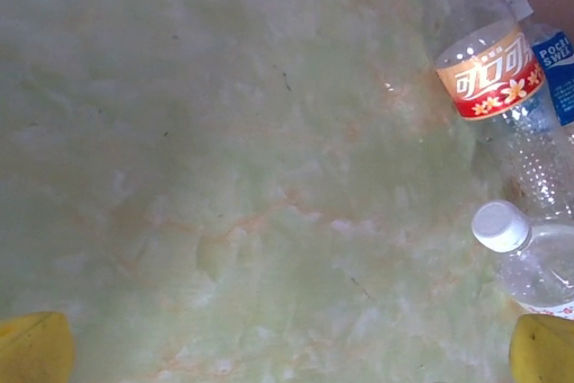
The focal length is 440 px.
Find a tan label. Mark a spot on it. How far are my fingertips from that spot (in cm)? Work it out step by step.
Where the fingertips would meet: at (289, 308), depth ≈ 9.5 cm
Tan label: at (501, 77), depth ≈ 29.1 cm
Forward = object depth − fingertip depth = 29.1 − 9.5 = 19.6 cm
Right of the fingertips ≈ 14.2 cm
Down from the fingertips ≈ -9.1 cm
Total distance = √(forward² + right² + down²) = √(19.6² + 14.2² + (-9.1)²) = 25.9 cm
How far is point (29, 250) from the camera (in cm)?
15.2
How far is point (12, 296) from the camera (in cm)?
14.7
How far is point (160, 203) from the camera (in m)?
0.185
